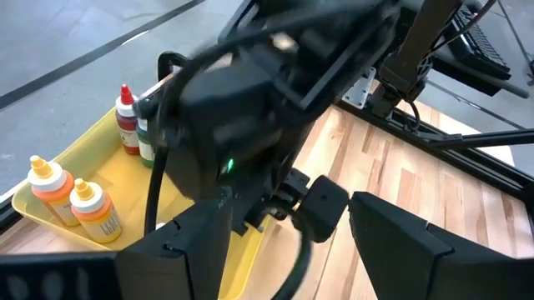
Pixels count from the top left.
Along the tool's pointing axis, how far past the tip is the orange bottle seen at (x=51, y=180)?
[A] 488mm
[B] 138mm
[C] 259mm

[B]

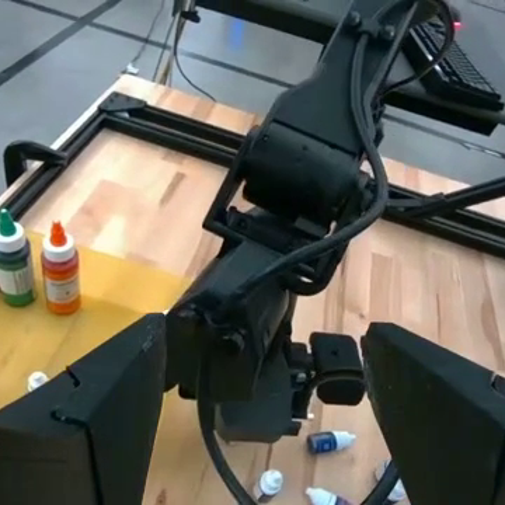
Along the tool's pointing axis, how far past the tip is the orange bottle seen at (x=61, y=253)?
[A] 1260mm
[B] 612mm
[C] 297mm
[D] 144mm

[C]

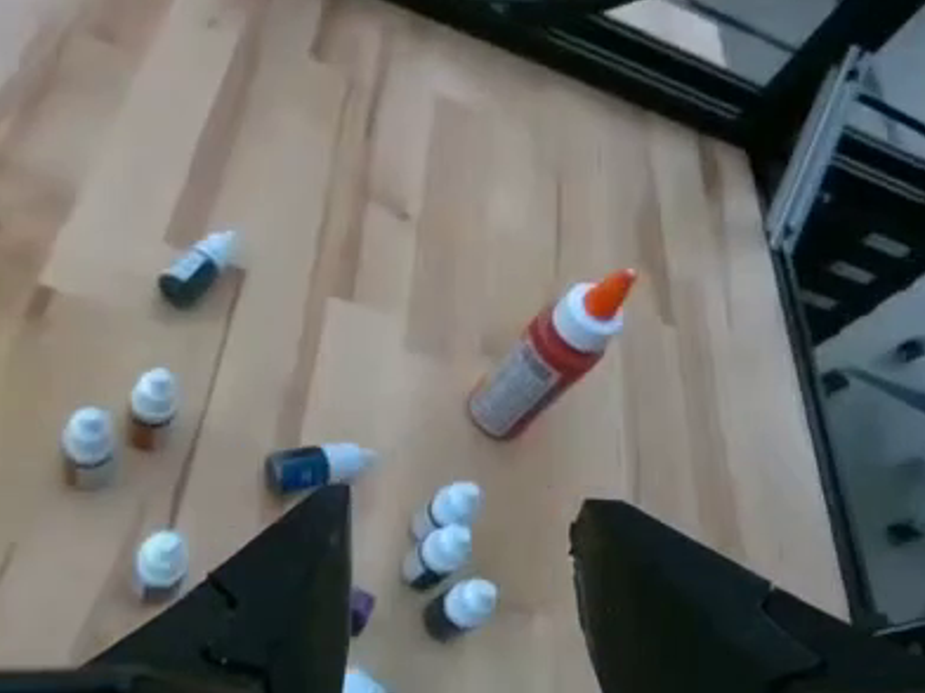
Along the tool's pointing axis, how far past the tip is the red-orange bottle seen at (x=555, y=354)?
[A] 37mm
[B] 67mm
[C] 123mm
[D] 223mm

[D]

